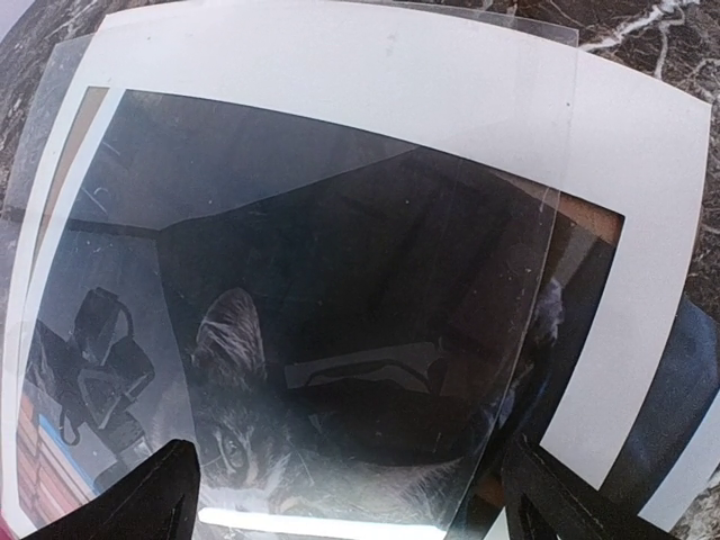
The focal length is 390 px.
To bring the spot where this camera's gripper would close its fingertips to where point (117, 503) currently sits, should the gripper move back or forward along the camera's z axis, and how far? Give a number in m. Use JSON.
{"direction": "back", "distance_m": 0.035}

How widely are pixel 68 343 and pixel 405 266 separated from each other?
0.559 feet

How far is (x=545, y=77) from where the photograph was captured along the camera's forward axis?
101mm

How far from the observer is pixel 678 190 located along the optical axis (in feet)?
0.282

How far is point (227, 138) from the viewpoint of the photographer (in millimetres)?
133

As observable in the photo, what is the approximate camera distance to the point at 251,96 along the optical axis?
0.132 m

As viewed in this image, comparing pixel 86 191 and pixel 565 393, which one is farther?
pixel 86 191

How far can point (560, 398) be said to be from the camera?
0.094 meters

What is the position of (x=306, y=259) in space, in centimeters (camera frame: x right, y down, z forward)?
(-1.4, -0.4, 12.0)

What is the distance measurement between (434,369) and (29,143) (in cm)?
29.0

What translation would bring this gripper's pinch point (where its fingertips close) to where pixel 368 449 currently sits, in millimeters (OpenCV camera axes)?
(5, 3, 16)

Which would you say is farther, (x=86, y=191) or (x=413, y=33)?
(x=86, y=191)

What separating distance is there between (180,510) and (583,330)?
0.391 feet

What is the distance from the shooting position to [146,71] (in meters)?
0.155

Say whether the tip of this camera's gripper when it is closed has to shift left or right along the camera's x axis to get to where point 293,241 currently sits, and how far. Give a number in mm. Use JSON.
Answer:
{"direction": "left", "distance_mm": 18}

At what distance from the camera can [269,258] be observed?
0.406ft

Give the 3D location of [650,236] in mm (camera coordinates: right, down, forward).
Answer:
(88, -10, 89)

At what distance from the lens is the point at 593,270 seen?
0.308ft

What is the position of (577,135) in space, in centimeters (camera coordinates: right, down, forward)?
(6.8, -4.1, 9.7)

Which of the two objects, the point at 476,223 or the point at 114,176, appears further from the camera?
the point at 114,176

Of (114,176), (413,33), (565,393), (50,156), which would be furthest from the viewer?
(50,156)

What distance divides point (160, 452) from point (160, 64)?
0.167 metres

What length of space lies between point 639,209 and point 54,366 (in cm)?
26.4

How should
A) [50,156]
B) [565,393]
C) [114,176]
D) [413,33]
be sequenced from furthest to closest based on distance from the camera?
[50,156], [114,176], [413,33], [565,393]

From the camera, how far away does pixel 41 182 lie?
0.180m

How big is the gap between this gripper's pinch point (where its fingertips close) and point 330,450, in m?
0.021

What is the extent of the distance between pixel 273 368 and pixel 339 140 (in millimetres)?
77
